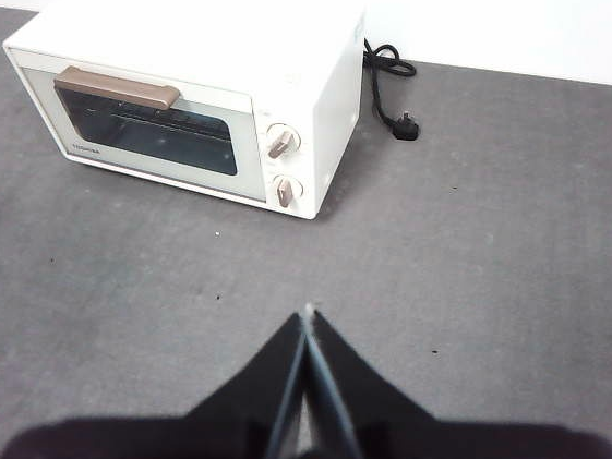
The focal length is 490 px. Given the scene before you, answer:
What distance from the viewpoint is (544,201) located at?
0.646 m

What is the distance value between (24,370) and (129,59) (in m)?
0.339

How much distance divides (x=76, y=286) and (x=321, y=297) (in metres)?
0.285

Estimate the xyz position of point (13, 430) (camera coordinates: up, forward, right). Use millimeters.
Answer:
(-193, 477, -281)

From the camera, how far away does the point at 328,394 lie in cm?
9.1

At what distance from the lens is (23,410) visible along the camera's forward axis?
489 mm

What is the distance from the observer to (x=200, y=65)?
1.630 feet

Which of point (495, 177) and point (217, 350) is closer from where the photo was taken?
point (217, 350)

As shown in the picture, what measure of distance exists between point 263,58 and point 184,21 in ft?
0.382

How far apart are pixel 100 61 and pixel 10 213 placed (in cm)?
27.2

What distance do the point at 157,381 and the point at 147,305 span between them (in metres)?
0.092

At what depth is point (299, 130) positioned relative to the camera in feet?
1.612

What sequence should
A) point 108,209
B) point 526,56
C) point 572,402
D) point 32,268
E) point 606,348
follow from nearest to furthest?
point 572,402 → point 606,348 → point 32,268 → point 108,209 → point 526,56

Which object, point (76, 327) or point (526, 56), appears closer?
point (76, 327)

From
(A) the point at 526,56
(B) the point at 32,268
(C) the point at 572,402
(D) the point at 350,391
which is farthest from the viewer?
(A) the point at 526,56

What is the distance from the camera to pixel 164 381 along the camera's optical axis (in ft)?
1.662

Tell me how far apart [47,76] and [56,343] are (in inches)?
11.51

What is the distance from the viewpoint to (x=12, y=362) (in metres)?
0.519

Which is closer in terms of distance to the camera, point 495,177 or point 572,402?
point 572,402

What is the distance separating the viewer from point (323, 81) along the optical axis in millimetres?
486

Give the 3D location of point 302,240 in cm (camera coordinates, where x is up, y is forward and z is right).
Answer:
(-1.4, 61.5, -0.4)

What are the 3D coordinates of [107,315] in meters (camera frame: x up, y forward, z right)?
(-0.096, 0.553, -0.222)

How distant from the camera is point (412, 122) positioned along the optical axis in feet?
2.378
